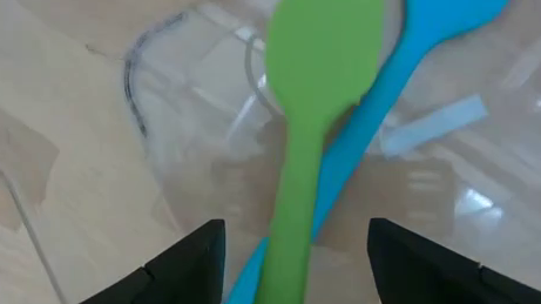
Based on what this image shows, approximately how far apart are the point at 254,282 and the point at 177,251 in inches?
3.40

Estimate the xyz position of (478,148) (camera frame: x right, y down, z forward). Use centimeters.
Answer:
(8.1, -0.1, 15.0)

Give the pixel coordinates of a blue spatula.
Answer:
(433, 26)

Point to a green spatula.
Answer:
(316,85)

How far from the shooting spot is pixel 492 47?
147mm

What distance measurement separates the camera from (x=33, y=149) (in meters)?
0.177

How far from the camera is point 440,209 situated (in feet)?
0.502

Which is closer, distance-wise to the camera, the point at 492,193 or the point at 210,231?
the point at 210,231

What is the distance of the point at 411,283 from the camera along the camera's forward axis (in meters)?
0.081

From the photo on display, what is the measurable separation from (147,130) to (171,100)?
18mm

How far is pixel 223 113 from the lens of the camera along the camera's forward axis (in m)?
0.163

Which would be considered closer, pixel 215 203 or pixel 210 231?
pixel 210 231

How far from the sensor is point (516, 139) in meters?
0.148

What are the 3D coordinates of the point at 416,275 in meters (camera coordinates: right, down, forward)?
(0.030, 0.026, 0.079)

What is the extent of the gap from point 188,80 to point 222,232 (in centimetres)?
8.9

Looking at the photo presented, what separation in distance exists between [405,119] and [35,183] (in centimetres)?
17.1

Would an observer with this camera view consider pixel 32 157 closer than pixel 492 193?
No

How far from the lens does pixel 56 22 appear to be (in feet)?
0.561

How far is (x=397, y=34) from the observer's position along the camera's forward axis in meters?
0.151
